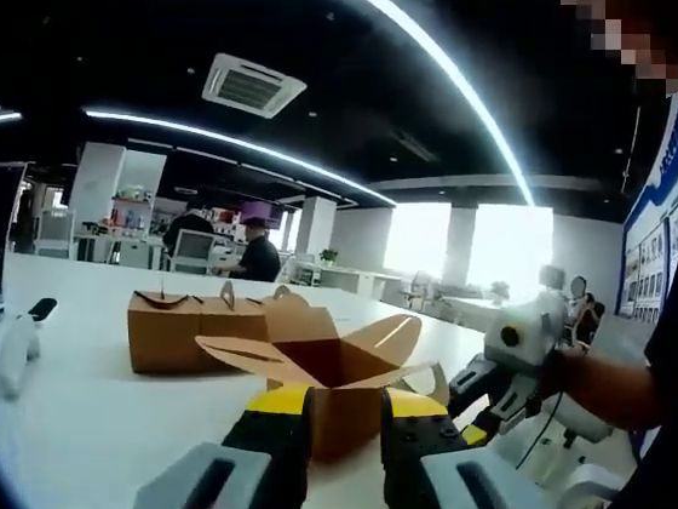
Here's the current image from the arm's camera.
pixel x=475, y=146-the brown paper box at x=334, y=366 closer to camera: the brown paper box at x=334, y=366
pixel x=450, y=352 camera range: 0.56 m
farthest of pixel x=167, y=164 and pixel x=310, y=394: pixel x=167, y=164
